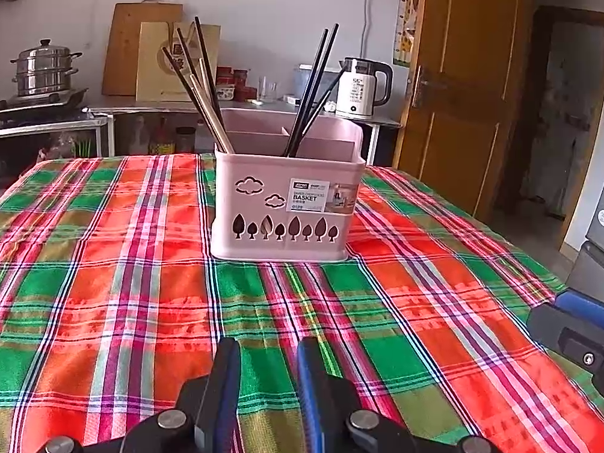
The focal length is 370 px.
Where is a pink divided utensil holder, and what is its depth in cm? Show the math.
Position in the image: (277, 207)
Opposite edges: (216, 183), (356, 193)
Size in the image = √((356 − 216)² + (193 − 183)²) = 140 px
Real size ≈ 13.8 cm
Depth = focal length × real size / size in the image = 370 × 13.8 / 140 = 36.5 cm
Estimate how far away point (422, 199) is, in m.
0.618
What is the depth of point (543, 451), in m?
0.184
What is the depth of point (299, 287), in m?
0.341
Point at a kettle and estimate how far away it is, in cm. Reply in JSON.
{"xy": [358, 77], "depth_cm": 125.4}
